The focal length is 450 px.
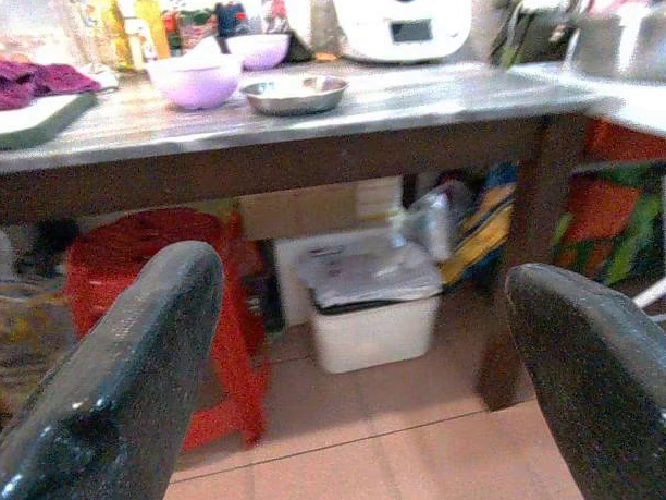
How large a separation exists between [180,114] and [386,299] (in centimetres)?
60.7

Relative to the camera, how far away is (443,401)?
1.07m

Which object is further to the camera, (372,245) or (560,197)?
(372,245)

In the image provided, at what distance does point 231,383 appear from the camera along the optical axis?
0.90m

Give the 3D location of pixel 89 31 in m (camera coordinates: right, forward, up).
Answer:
(-0.524, 0.949, 0.472)

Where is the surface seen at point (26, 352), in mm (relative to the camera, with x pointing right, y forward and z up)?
(-686, 995, -229)

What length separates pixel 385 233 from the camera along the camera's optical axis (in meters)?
1.22

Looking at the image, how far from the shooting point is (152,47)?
91.0 cm

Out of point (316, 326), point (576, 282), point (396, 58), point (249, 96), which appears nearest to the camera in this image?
point (576, 282)

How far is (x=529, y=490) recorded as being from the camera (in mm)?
877

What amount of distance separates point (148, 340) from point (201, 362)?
0.088ft

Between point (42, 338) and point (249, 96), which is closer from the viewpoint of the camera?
point (249, 96)

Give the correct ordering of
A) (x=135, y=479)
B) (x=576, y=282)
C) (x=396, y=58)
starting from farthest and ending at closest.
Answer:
(x=396, y=58) → (x=576, y=282) → (x=135, y=479)

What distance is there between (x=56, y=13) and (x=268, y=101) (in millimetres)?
725

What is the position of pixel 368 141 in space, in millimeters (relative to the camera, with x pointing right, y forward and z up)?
(50, 625, 154)

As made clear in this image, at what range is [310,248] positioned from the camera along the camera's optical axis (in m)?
1.19

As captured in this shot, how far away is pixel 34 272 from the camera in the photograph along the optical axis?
107.3cm

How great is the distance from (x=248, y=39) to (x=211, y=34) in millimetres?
84

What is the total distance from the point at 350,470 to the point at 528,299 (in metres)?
0.95

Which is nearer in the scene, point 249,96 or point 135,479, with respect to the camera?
point 135,479

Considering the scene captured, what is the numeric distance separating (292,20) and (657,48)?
75.7 cm

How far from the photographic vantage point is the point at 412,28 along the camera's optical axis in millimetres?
930

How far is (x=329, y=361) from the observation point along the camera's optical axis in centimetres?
112.3
